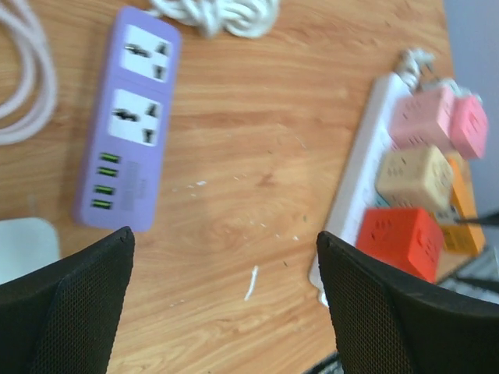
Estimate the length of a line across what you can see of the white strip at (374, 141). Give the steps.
True size ~ 4.3 cm
Endpoints: (356, 134), (390, 148)
Size in pixels = sqrt((390 - 356)**2 + (148 - 134)**2) = 37 px
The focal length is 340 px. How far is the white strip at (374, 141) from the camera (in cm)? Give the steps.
Distance from the camera = focal length * true size / size in pixels = 340 * 4.3 / 37 = 39.5 cm
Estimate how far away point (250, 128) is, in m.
0.33
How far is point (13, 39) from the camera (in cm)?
22.1
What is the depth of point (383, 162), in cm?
39.5
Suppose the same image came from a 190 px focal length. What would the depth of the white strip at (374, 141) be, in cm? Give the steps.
Distance from the camera = focal length * true size / size in pixels = 190 * 4.3 / 37 = 22.1 cm
